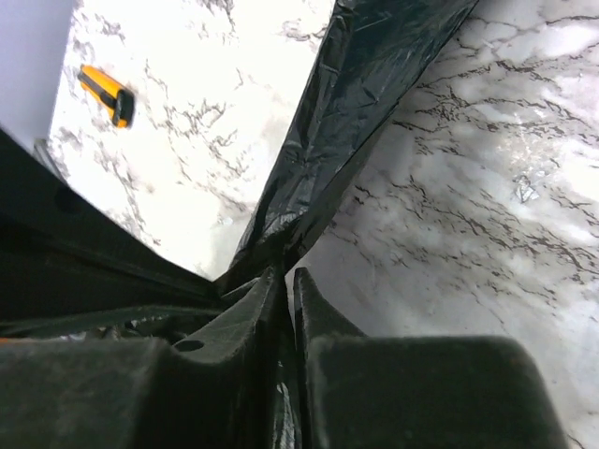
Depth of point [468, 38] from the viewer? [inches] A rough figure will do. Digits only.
7
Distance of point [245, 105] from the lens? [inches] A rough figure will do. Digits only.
11
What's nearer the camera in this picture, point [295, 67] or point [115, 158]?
point [295, 67]
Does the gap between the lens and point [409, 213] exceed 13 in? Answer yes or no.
No
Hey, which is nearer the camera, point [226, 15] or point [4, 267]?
point [4, 267]
